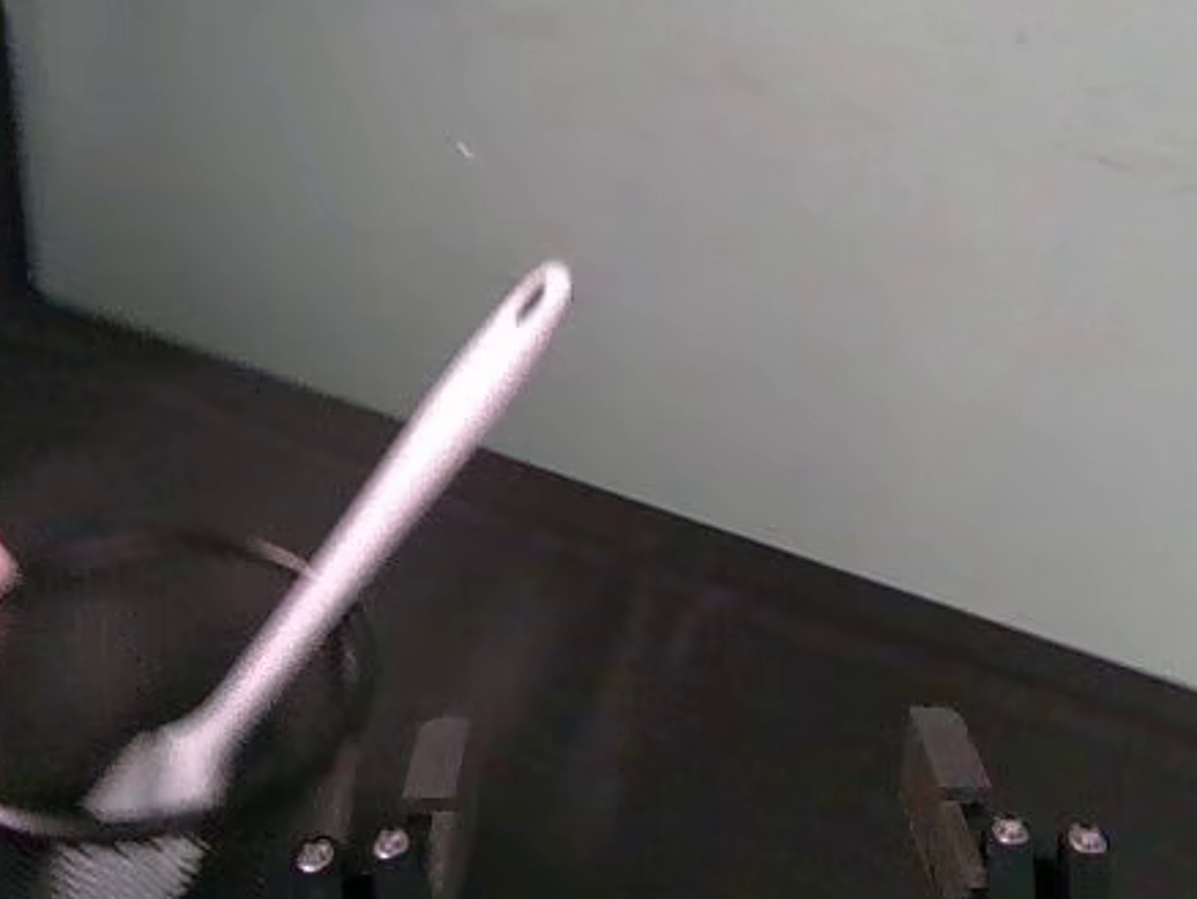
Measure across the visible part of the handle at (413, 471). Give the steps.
Real size ≈ 12.9 cm
Edges: (221, 729), (567, 267)
Apparent size = sqrt((567 - 221)^2 + (729 - 267)^2) = 577 px
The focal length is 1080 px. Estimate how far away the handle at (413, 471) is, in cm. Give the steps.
Depth = focal length * real size / apparent size = 1080 * 12.9 / 577 = 24.1 cm
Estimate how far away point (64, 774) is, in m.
0.246
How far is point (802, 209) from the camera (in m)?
0.730
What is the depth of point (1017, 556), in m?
0.776
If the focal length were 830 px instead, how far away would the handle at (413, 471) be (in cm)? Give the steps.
Depth = focal length * real size / apparent size = 830 * 12.9 / 577 = 18.6 cm
